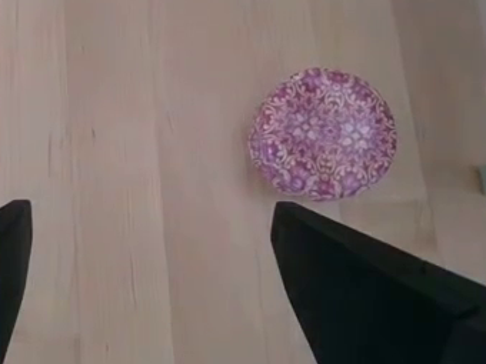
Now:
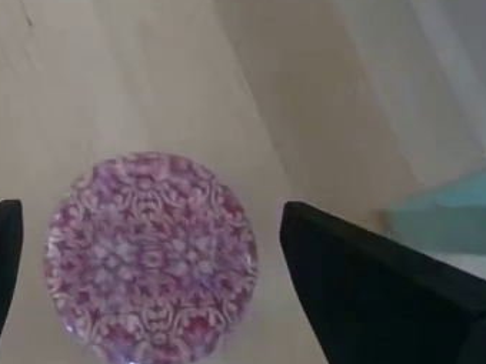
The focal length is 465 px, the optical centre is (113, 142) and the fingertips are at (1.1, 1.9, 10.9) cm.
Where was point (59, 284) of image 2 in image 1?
[271, 129]
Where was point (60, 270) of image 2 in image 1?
[274, 121]
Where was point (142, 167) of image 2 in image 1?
[337, 77]
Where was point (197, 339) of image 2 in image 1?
[348, 184]
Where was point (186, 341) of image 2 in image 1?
[340, 184]
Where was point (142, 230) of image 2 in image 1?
[327, 113]
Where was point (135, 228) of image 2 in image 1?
[324, 111]
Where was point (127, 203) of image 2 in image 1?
[322, 95]
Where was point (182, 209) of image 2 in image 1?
[356, 107]
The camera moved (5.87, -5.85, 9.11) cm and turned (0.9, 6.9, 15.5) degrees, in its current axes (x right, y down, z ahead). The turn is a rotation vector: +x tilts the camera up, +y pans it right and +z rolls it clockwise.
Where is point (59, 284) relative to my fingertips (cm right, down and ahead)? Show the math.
Same point in image 1: (271, 129)
Lens distortion: small
Without the rotation = (271, 129) rotated by (-0.9, -6.9, -15.5) degrees = (203, 104)
Disparity in y = 104 - 284 = -180 px
Pixels from centre = 104 - 142 = -38 px
Depth = (focal length · move down - pixels from centre · move ahead) / disparity = (465 · (-5.85) - (-38) · 9.11) / (-180) = (-2720.25 - (-346.18)) / (-180) = -2374.07 / (-180) = 13.2 cm
Right of the camera = (x - centre x) · depth / focal length = (59 - 113) · 13.2 / 465 = -1.5 cm
Down from the camera = (y - centre y) · depth / focal length = (284 - 142) · 13.2 / 465 = 4.0 cm
From the fingertips = (right, down, depth) - fingertips = (-1.5, 4.0, 13.2) - (1.1, 1.9, 10.9) = (-2.6, 2.1, 2.3) cm
Between the fingers? no
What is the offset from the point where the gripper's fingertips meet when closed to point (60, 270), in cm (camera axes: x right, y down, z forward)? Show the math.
Same point in image 1: (274, 121)
Lens distortion: small
Without the rotation = (274, 121) rotated by (-0.9, -6.9, -15.5) degrees = (204, 95)
Disparity in y = 95 - 270 = -175 px
Pixels from centre = 95 - 142 = -47 px
Depth = (focal length · move down - pixels from centre · move ahead) / disparity = (465 · (-5.85) - (-47) · 9.11) / (-175) = (-2720.25 - (-428.17)) / (-175) = -2292.08 / (-175) = 13.1 cm
Right of the camera = (x - centre x) · depth / focal length = (60 - 113) · 13.1 / 465 = -1.5 cm
Down from the camera = (y - centre y) · depth / focal length = (270 - 142) · 13.1 / 465 = 3.6 cm
From the fingertips = (right, down, depth) - fingertips = (-1.5, 3.6, 13.1) - (1.1, 1.9, 10.9) = (-2.6, 1.7, 2.2) cm
Between the fingers? no
